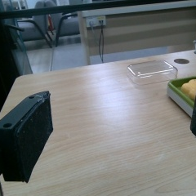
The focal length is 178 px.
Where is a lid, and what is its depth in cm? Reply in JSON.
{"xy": [151, 71], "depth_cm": 50.5}
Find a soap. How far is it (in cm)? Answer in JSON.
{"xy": [195, 86], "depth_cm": 36.3}
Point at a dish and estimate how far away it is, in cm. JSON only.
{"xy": [176, 90], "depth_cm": 37.5}
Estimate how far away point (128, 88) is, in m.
0.469
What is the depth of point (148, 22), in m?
1.456
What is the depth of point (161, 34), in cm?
151.9
